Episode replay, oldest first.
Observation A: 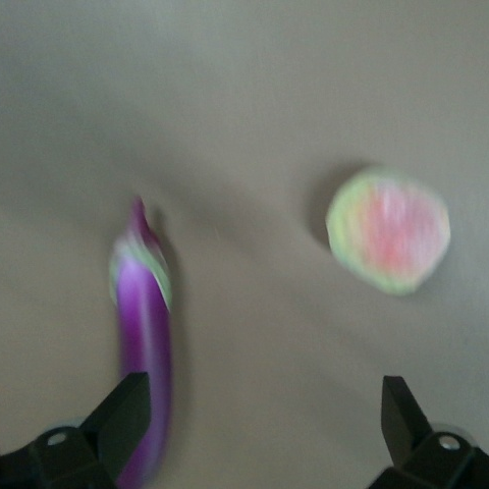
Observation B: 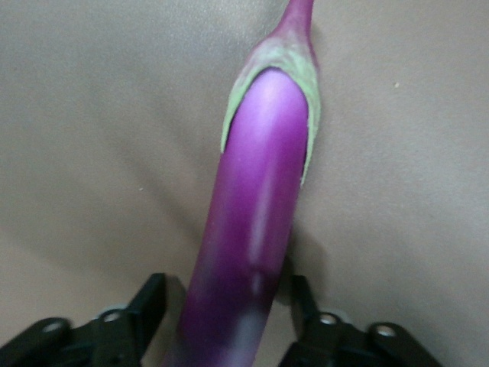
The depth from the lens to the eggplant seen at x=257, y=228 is 10.9 cm.
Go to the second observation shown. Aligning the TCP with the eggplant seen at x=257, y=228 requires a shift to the right.
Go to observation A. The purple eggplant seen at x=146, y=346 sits 27.3 cm from the camera.
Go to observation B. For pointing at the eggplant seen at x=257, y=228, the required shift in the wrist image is up.
